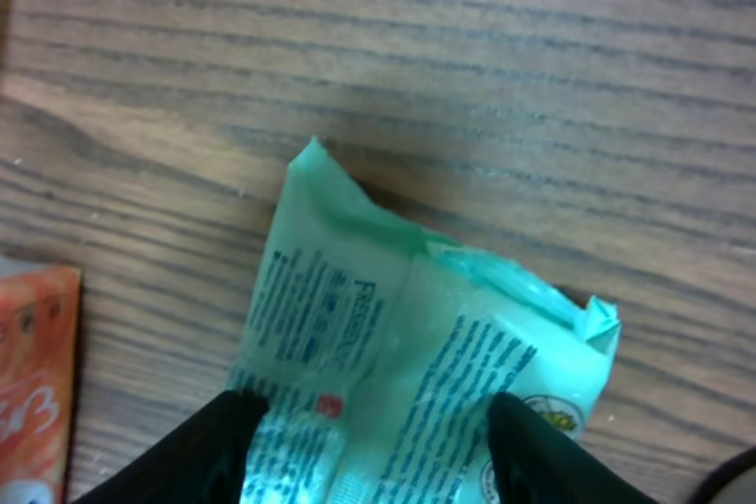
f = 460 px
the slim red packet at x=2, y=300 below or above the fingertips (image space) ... Above.
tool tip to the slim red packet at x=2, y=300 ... 0.08 m.
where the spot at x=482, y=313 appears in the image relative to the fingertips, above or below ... Above.
